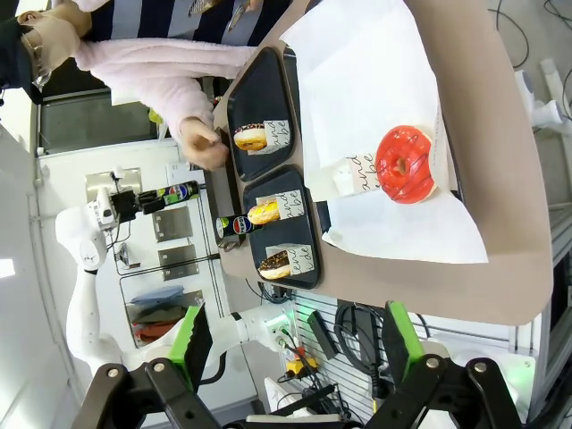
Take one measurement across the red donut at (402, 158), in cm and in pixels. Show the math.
Actual size ≈ 9.3 cm
Edge pixels: (400, 126), (408, 203)
Apparent size = √((408 − 400)² + (203 − 126)²) = 77 px
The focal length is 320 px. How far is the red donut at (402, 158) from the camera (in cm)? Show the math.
Depth = focal length × actual size ÷ apparent size = 320 × 9.3 ÷ 77 = 38.6 cm
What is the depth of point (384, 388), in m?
0.711
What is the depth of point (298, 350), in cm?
106.1
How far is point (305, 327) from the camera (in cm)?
105.3
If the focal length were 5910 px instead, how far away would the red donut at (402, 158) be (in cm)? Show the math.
Depth = focal length × actual size ÷ apparent size = 5910 × 9.3 ÷ 77 = 713.8 cm
